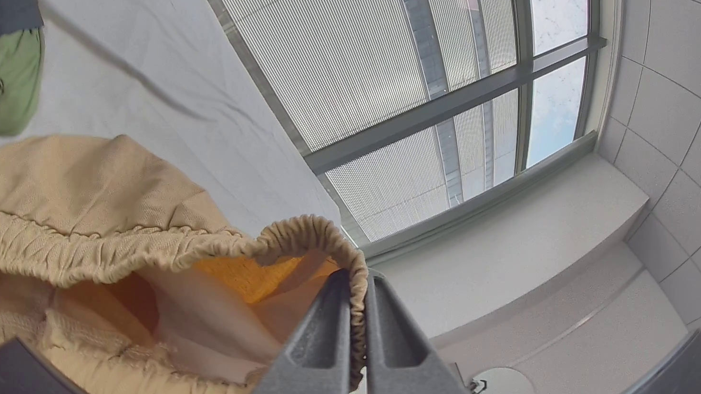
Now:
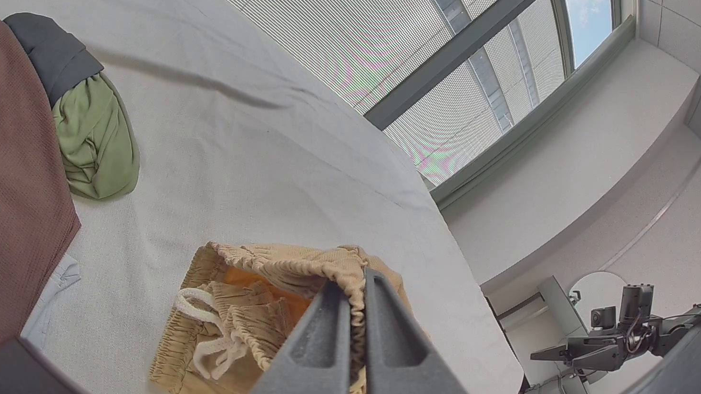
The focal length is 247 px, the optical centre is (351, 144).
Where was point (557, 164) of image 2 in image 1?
[484, 254]
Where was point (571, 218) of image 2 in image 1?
[485, 310]
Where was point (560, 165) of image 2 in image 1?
[487, 256]
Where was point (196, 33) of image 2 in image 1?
[152, 21]
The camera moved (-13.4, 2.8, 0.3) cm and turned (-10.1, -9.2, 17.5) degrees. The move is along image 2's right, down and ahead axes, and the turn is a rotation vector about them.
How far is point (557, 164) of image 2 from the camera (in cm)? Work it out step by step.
Same point in image 1: (484, 254)
Lens distortion: too large to triangulate
Estimated depth ≈ 160.8 cm
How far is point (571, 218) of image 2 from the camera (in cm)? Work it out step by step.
Same point in image 1: (485, 310)
Lens distortion: too large to triangulate
Estimated depth ≈ 139.7 cm
